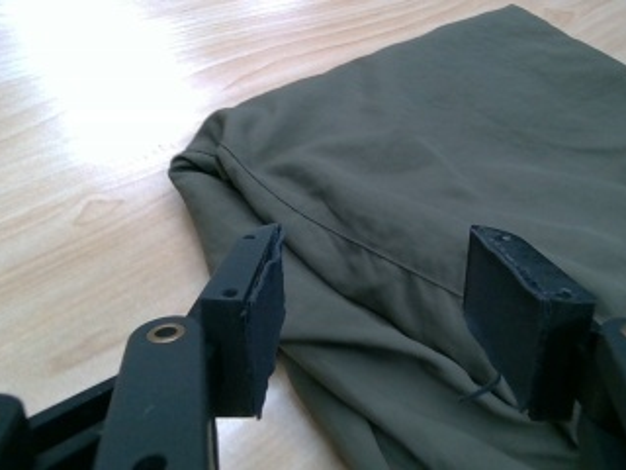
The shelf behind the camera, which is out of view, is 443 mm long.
Which one's further back, point <360, 75> or point <169, 24>?
Answer:
Point <169, 24>.
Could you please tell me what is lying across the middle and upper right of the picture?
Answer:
It is a dark grey-green piece of cloth.
If I'm looking through this camera, how far away is the folded cloth at <472, 147>? Round it.
Answer:
About 8 inches.
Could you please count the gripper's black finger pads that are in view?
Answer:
Two finger pads
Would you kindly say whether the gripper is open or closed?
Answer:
The gripper is open.
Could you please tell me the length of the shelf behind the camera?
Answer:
The shelf behind the camera is 443 mm long.
What's the camera depth reading for point <323, 63>? Round it.
Answer:
About 11 inches.
Measure how far the folded cloth at <472, 147> and point <251, 36> are from each other. Round it.
Answer:
About 7 inches.
